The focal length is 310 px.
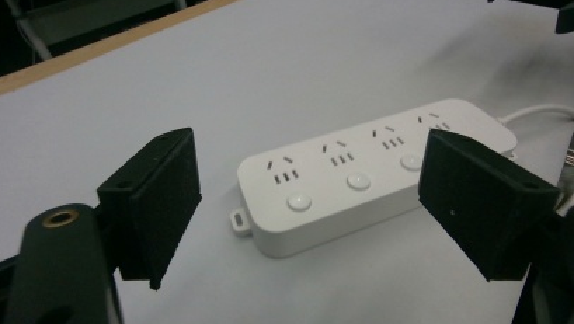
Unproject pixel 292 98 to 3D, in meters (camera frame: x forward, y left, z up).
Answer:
(0.324, -0.006, 0.067)

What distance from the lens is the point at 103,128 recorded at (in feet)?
0.999

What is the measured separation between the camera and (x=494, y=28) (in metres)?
0.421

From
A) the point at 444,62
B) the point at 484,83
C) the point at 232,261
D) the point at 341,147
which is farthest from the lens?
the point at 444,62

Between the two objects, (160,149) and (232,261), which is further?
(232,261)

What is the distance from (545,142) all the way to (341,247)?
0.213 m

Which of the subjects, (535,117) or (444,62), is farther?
(444,62)

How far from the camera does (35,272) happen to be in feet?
0.181

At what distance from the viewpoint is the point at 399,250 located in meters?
0.199

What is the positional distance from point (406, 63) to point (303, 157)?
229 millimetres

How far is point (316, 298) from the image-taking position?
0.181 m

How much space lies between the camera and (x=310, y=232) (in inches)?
7.46

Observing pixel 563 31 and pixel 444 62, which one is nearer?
pixel 563 31

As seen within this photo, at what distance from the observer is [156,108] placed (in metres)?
0.323

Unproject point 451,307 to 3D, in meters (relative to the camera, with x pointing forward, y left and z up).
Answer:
(0.173, -0.094, -0.084)

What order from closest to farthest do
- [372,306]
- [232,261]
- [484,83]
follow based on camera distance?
[372,306] → [232,261] → [484,83]

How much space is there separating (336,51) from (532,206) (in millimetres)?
359

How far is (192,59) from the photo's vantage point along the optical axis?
0.395 m

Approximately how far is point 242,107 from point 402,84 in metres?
0.176

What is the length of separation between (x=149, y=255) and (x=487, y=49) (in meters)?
0.449

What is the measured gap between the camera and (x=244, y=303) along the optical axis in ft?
0.591

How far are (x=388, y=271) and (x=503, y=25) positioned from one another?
42.8 cm

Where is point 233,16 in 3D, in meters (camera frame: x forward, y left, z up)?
(0.493, 0.086, 0.237)
